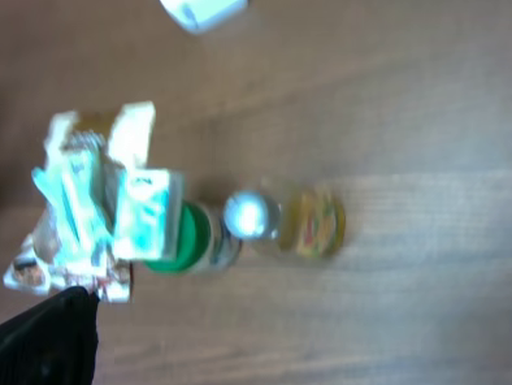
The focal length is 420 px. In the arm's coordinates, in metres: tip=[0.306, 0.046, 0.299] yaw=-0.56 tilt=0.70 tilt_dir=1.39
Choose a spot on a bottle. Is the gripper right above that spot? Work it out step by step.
Bottle: at (286, 216)
Where the gripper would land: (420, 266)
Gap right in the picture ≈ -0.079 m
Gap up in the picture ≈ 0.036 m
Picture right, in the arm's axes = (cos(yaw), sin(yaw)) = (cos(-0.56), sin(-0.56)) = (0.847, -0.531)
Picture up, in the arm's axes = (-sin(yaw), cos(yaw)) = (0.531, 0.847)
Move = gap right × picture right + gap up × picture up = -0.079 × (0.847, -0.531) + 0.036 × (0.531, 0.847) = (-0.048, 0.072) m
Goal = tip + move = (0.306, 0.046) + (-0.048, 0.072) = (0.258, 0.118) m
Distance to move = √((-0.048)² + 0.072²) = 0.087 m
Lined up (within 0.02 m)? 0.087 ≥ 0.02, so no
